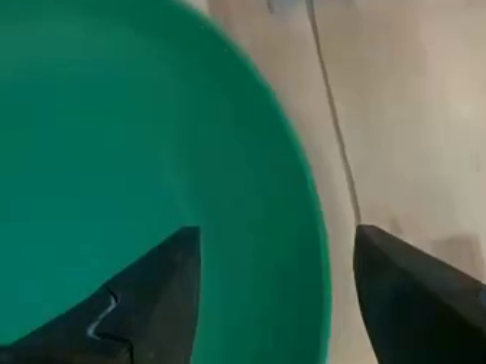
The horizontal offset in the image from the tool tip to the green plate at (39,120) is 4 inches left.
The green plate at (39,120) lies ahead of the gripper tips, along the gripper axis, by 4 inches.
